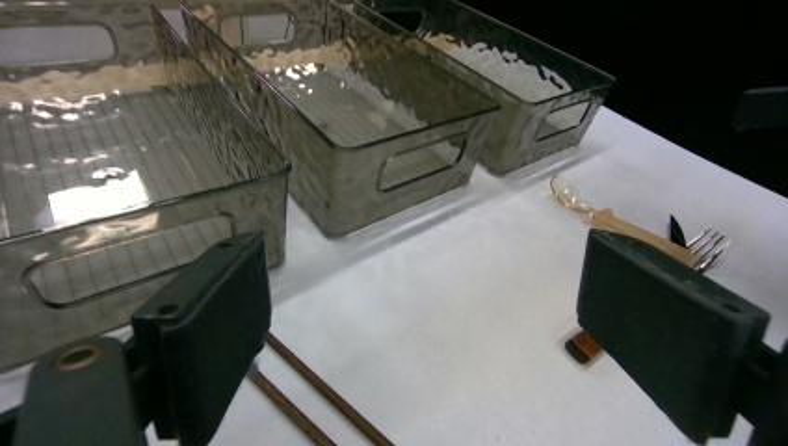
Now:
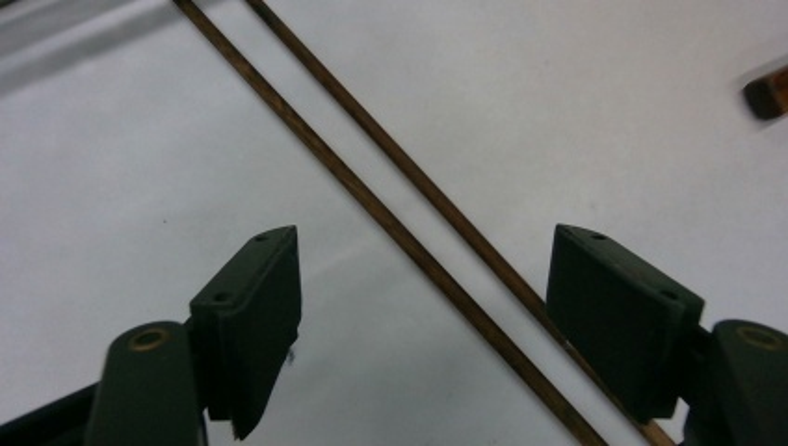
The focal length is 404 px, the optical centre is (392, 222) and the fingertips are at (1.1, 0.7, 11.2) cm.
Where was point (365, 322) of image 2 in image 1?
out of view
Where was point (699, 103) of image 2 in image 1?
[542, 357]
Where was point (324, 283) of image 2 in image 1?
out of view
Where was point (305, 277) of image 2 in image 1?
out of view
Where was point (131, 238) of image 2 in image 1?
out of view
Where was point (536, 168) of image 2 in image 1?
[450, 413]
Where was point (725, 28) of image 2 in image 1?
[541, 313]
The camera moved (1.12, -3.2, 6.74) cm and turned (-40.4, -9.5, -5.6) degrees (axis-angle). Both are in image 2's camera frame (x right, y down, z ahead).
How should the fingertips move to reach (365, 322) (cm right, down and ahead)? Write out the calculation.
Match in image 1: out of view, so can't triangulate
Depth ≈ 13.7 cm
Right of the camera = (x - centre x) · depth / focal length = (365 - 392) · 13.7 / 404 = -0.9 cm
Down from the camera = (y - centre y) · depth / focal length = (322 - 222) · 13.7 / 404 = 3.4 cm
From the fingertips = (right, down, depth) - fingertips = (-0.9, 3.4, 13.7) - (1.1, 0.7, 11.2) = (-2.0, 2.7, 2.5) cm
Is that point where the fingertips would close? no
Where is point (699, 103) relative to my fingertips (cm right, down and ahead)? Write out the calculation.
Match in image 1: (542, 357)
Lens distortion: small
With the camera's turn undone = (542, 357) rotated by (40.4, 9.5, 5.6) degrees = (627, 78)
Shift in x = 627 - 699 = -72 px
Pixels from centre = 627 - 392 = 235 px
Depth = (focal length · move right - pixels from centre · move ahead) / shift = (404 · 1.12 - 235 · 6.74) / (-72) = (452.48 - 1583.9) / (-72) = -1131.42 / (-72) = 15.7 cm
Right of the camera ≈ 12.1 cm
Down from the camera ≈ -4.7 cm
From the fingertips = (right, down, depth) - fingertips = (12.1, -4.7, 15.7) - (1.1, 0.7, 11.2) = (11.0, -5.4, 4.5) cm
Is that point where the fingertips would close? no
